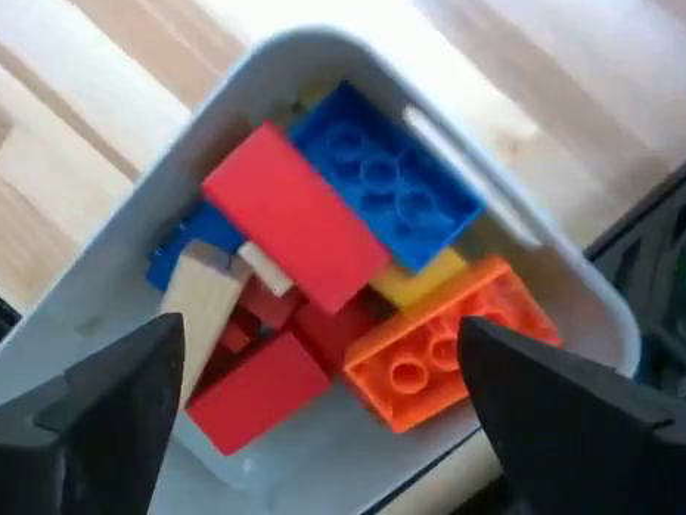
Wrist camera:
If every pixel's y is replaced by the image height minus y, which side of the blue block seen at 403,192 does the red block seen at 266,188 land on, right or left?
left
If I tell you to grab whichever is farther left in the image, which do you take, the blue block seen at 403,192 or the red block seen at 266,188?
the red block
